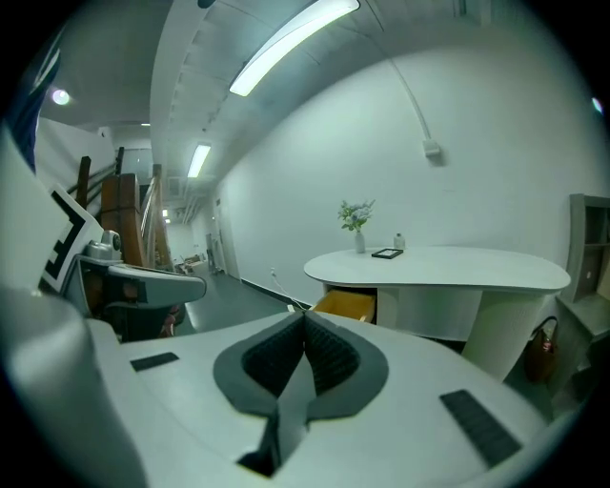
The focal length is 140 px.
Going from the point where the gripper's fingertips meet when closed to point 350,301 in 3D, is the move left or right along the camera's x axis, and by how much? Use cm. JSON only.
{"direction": "right", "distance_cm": 21.7}

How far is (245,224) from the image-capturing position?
216.2cm

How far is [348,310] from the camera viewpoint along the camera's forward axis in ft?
2.085

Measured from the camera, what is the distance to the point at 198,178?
8.705ft

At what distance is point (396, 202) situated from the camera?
805 mm

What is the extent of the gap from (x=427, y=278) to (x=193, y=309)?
99.64 inches

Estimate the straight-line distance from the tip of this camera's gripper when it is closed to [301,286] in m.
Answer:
1.479

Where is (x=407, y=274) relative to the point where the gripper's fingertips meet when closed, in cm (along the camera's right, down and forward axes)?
(36.0, 6.1, 32.3)

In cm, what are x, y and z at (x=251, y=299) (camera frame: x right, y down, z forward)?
(-79.1, 84.9, 195.4)

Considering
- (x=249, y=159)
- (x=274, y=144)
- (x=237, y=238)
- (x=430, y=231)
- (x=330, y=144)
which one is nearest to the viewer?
(x=430, y=231)

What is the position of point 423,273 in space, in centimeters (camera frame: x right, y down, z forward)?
(41.2, 10.9, 41.2)

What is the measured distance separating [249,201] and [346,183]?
58.47 inches

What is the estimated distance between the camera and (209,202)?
347.2 cm

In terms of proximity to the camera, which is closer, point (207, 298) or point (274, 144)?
point (274, 144)

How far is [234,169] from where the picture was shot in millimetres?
2184

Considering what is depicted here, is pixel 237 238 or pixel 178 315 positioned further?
pixel 237 238

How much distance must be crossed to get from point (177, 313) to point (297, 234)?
5.617 ft

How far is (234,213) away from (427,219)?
261.2 cm

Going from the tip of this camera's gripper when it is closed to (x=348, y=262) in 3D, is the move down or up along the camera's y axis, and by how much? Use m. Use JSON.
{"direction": "down", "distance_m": 0.050}

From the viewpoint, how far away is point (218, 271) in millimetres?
3549

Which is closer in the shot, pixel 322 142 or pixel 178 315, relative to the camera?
pixel 322 142

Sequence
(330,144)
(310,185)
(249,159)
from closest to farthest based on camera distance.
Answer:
(330,144) < (310,185) < (249,159)

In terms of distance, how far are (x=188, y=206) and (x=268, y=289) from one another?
3.991m

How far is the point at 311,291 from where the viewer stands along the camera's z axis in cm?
143.8

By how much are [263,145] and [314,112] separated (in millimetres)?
800

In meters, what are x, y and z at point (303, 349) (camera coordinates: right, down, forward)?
(-0.001, 0.086, 0.100)

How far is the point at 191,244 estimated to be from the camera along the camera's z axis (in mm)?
3828
